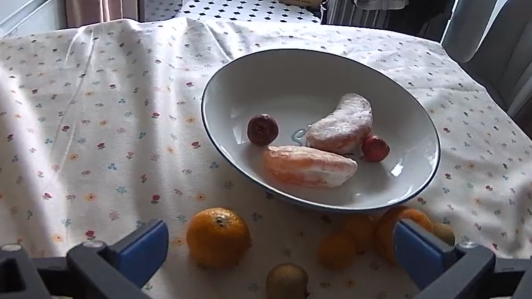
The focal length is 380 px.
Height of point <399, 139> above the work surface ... 1.6 cm.
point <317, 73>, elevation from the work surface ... 2.5 cm.
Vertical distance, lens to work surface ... 22.3 cm.
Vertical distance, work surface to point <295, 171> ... 2.1 cm.
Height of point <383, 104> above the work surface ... 2.3 cm.
